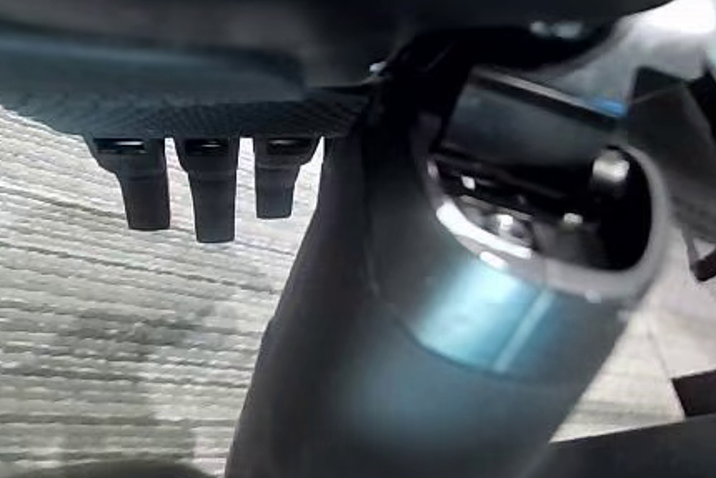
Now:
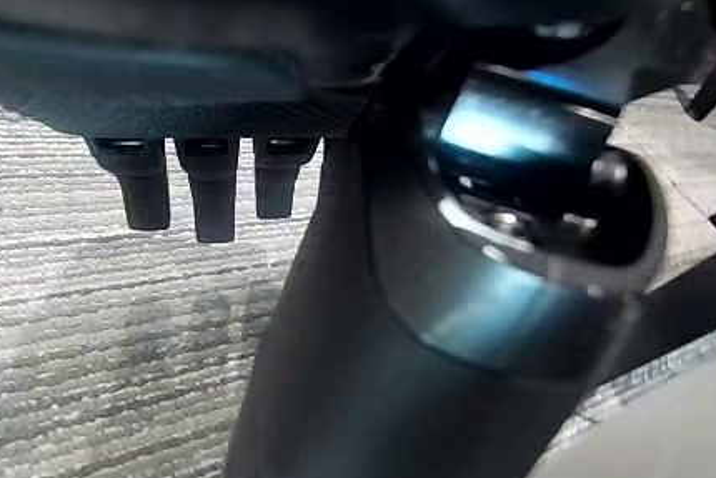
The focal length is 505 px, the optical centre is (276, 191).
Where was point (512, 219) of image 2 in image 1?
on the gripper
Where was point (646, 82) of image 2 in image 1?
on the gripper
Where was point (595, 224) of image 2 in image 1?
on the gripper
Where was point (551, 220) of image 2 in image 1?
on the gripper
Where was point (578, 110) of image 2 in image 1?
on the gripper
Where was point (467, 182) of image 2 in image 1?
on the gripper
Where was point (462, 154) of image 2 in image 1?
on the gripper
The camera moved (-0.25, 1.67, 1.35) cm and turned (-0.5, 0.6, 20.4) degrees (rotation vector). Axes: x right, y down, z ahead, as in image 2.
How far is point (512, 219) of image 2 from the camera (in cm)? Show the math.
Same point in image 1: it moves with the camera, so can't triangulate
Depth ~ 6.8 cm
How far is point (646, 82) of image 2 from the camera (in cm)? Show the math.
Same point in image 1: it moves with the camera, so can't triangulate
Depth ~ 6.5 cm
